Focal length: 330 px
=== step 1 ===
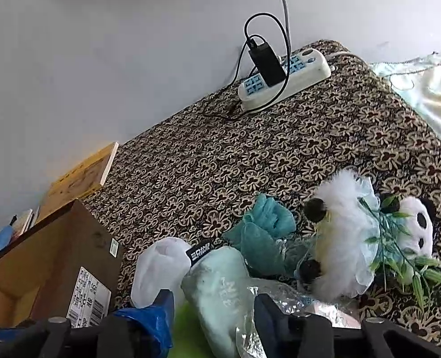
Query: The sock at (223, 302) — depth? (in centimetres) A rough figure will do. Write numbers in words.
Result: Twenty-two centimetres
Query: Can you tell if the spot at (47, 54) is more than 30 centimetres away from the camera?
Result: Yes
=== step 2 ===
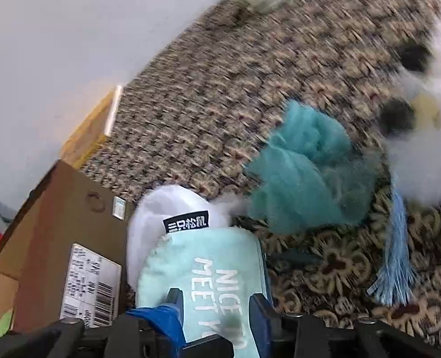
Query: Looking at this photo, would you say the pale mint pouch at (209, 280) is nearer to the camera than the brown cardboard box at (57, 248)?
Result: Yes
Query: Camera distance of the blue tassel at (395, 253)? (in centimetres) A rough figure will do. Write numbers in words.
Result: Sixteen centimetres
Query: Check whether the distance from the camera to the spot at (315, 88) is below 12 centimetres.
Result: No
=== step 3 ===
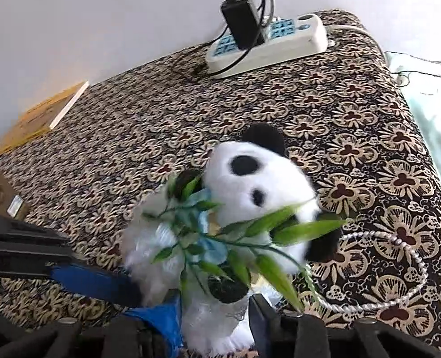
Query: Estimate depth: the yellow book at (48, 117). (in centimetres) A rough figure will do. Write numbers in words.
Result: Sixty-eight centimetres
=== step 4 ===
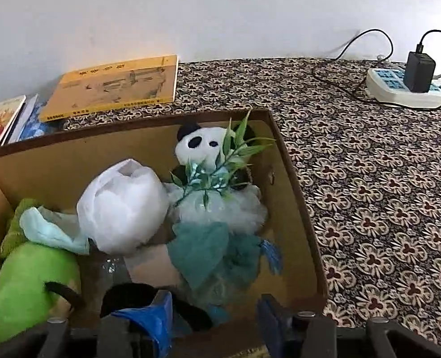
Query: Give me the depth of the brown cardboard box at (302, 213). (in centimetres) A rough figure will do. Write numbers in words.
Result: Twenty-three centimetres
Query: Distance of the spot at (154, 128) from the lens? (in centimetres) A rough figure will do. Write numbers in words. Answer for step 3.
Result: Forty-two centimetres
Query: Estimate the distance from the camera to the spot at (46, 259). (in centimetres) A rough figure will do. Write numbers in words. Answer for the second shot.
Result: Twenty-seven centimetres
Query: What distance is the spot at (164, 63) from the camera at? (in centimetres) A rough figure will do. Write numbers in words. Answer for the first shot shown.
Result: Seventy-four centimetres
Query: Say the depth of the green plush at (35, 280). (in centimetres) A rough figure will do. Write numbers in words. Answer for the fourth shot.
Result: Twenty-three centimetres
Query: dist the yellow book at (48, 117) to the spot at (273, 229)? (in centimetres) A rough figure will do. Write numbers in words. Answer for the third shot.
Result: Seventy centimetres
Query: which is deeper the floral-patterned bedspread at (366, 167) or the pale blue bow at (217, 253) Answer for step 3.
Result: The floral-patterned bedspread
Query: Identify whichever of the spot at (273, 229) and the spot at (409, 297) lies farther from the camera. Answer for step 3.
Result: The spot at (409, 297)
